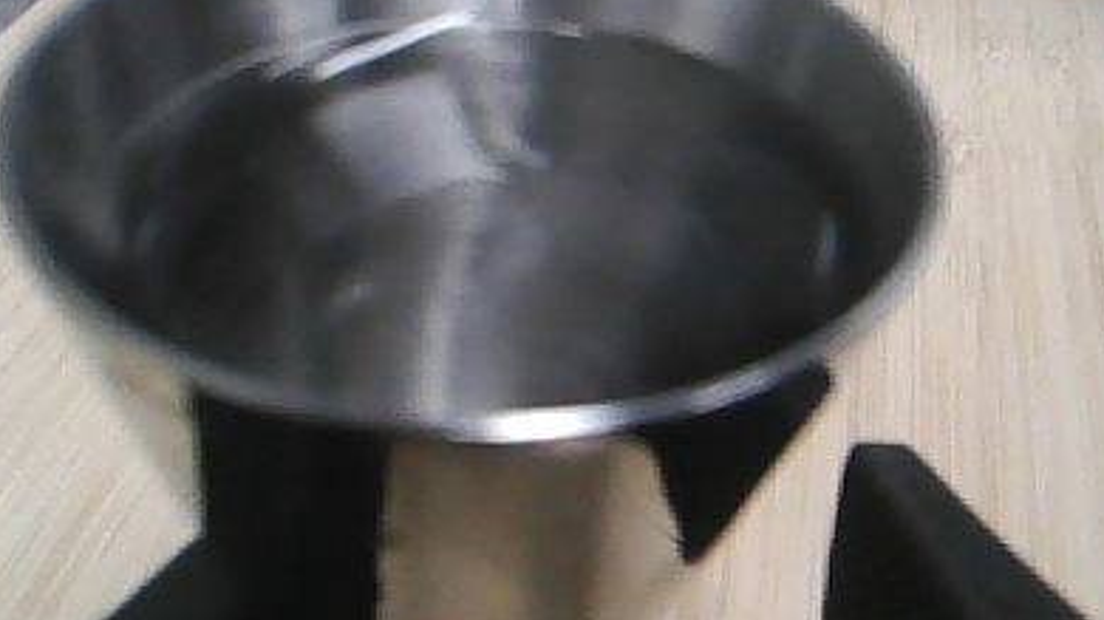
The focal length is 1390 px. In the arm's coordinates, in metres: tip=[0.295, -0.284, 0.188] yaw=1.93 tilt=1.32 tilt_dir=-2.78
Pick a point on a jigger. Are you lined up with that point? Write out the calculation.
Jigger: pixel (465, 199)
Spot straight below the gripper: (596, 535)
Offset right in the image ≈ -0.011 m
Offset up in the image ≈ 0.008 m
Image right, in the arm's axes = (cos(yaw), sin(yaw)) = (cos(1.93), sin(1.93)) = (-0.352, 0.936)
Image up, in the arm's axes = (-sin(yaw), cos(yaw)) = (-0.936, -0.352)
Move = offset right × image right + offset up × image up = -0.011 × (-0.352, 0.936) + 0.008 × (-0.936, -0.352) = (-0.004, -0.013) m
New position = tip + move = (0.295, -0.284) + (-0.004, -0.013) = (0.291, -0.297) m
Length of the move = √((-0.004)² + (-0.013)²) = 0.014 m
Lined up (within 0.02 m)? 0.014 < 0.02, so yes
